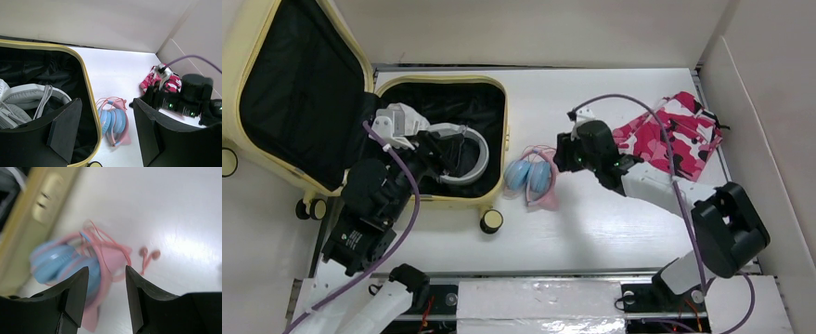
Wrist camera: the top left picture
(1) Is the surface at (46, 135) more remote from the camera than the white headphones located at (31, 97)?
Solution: no
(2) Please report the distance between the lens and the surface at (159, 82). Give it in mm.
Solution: 430 mm
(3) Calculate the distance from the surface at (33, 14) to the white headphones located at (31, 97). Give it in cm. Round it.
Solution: 36 cm
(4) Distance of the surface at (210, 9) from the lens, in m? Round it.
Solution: 0.73 m
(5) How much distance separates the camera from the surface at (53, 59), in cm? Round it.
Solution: 53 cm
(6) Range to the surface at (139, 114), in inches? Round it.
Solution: 5 in
